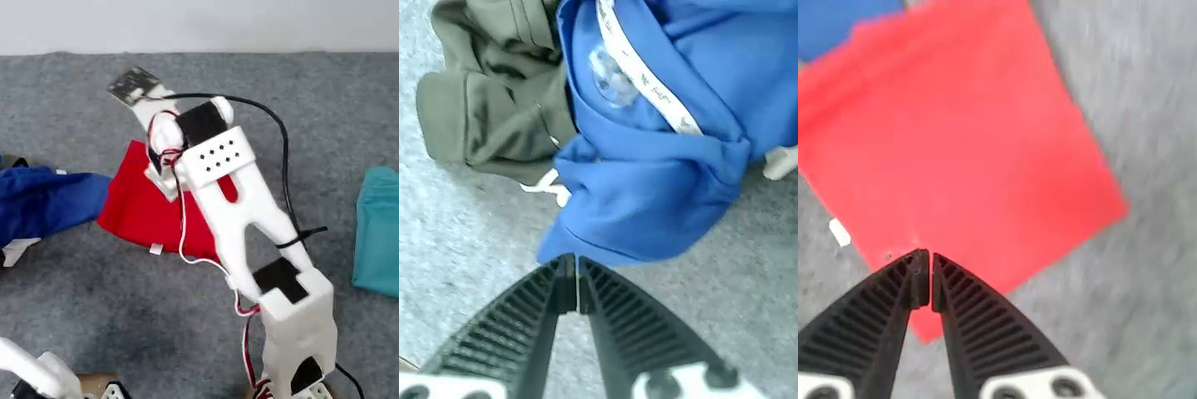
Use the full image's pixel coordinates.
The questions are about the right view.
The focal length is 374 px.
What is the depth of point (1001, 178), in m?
0.230
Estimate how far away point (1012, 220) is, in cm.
23.6
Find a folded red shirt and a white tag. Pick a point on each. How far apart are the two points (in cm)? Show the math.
Folded red shirt: pixel (940, 149), depth ≈ 22.5 cm
White tag: pixel (837, 233), depth ≈ 23.1 cm
Gap in the image plane ≈ 8.1 cm
Depth gap = 23.1 − 22.5 = 0.6 cm
Distance = √(gap in the image plane² + depth gap²) = √(8.1² + 0.6²) = 8.1 cm
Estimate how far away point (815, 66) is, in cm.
20.7
